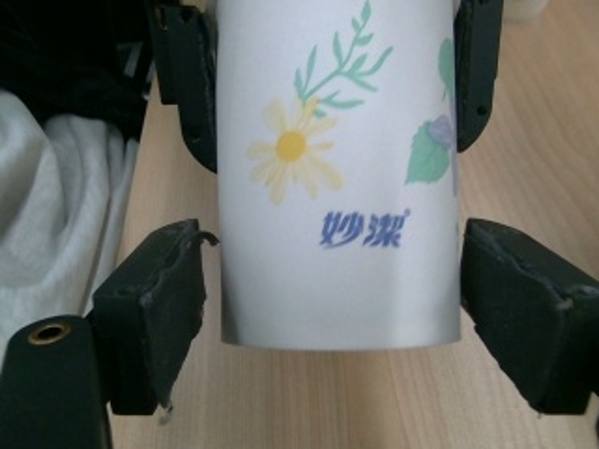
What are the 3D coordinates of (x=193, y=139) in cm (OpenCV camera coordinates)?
(-2.7, -2.2, 10.6)

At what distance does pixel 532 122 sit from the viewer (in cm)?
23.6

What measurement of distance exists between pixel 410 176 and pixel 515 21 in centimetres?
26.6

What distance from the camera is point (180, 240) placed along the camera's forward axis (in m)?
0.084

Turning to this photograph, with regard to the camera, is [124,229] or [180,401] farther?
[124,229]

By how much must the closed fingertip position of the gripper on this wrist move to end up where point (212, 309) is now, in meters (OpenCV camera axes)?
(-0.052, 0.036, 0.091)

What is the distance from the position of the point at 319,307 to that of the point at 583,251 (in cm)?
17.3

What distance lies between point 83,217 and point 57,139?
0.253ft

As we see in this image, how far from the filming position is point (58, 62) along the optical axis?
0.881 ft

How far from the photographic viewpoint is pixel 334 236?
0.069 meters

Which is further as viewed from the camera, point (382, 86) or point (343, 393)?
point (343, 393)

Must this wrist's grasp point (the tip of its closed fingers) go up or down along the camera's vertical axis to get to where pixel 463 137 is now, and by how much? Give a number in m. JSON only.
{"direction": "up", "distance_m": 0.030}

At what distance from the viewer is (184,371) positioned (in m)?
0.189

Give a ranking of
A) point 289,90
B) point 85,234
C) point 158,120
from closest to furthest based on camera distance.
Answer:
point 289,90
point 85,234
point 158,120

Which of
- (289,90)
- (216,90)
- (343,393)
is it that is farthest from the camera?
(343,393)

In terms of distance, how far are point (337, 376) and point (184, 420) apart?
0.070 m

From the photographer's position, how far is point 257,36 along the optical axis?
82 mm

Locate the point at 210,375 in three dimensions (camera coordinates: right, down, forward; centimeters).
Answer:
(-4.1, 6.9, 18.7)

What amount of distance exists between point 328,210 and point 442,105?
35 millimetres

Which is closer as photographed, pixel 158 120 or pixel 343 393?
pixel 343 393

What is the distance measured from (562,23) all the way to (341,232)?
303mm

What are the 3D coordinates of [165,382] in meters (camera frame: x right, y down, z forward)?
(-0.024, 0.028, 0.072)

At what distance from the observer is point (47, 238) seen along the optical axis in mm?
218

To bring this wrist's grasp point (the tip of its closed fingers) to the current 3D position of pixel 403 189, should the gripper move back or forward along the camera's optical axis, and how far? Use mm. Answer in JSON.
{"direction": "back", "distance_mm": 36}

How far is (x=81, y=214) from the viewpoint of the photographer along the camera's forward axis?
233 millimetres

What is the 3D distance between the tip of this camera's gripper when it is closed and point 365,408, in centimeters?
9.4

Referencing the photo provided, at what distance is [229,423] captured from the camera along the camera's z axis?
17.5cm
